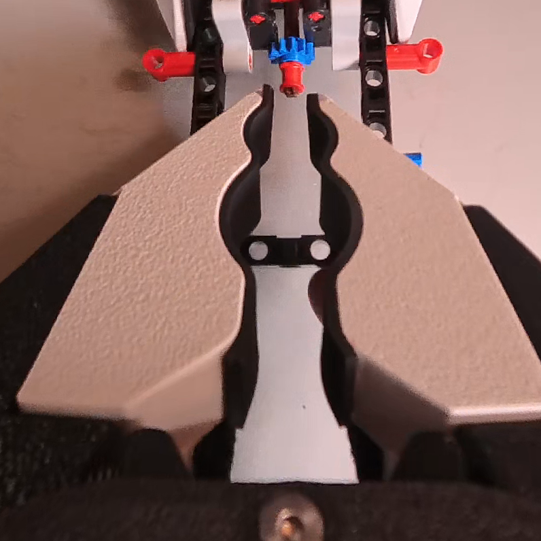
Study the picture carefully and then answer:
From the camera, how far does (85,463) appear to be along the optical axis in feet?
0.21

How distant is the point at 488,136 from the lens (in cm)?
19.0

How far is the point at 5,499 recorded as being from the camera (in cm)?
6.3

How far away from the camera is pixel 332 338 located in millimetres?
77

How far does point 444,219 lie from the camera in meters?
0.09

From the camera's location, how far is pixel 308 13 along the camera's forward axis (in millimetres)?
134

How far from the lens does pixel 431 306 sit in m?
0.08

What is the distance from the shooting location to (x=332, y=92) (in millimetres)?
183
